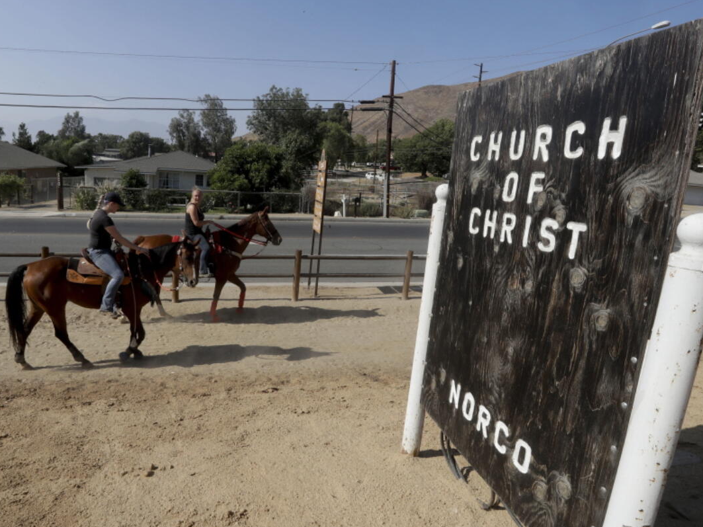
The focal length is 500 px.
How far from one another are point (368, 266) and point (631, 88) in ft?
44.3

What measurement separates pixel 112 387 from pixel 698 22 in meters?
6.19

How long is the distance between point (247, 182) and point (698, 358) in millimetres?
33091

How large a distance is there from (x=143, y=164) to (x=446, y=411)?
44.0 metres

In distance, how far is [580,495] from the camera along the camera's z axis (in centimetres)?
224

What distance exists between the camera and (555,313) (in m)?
2.43

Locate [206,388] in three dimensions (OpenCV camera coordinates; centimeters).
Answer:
(-172, 148, 595)

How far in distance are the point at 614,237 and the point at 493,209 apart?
944 millimetres

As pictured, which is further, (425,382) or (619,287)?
(425,382)

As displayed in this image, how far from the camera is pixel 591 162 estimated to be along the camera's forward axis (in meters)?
2.26

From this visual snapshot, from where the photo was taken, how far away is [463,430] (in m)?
3.24

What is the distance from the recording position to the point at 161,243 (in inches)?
370

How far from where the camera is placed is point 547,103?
2.60 meters

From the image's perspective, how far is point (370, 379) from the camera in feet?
21.5

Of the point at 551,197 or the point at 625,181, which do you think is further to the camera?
the point at 551,197

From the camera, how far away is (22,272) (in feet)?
20.8

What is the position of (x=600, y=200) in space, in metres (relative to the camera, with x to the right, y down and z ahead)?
(1.09, -0.28, 2.21)

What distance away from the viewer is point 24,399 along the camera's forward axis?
549cm

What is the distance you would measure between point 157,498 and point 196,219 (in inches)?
233

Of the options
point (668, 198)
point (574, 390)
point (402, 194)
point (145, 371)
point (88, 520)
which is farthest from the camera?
point (402, 194)

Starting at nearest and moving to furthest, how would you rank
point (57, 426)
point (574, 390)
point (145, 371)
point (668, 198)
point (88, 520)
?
point (668, 198) < point (574, 390) < point (88, 520) < point (57, 426) < point (145, 371)

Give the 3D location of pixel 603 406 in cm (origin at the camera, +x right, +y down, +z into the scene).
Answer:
(106, 60, 214)

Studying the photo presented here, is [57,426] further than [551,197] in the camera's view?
Yes
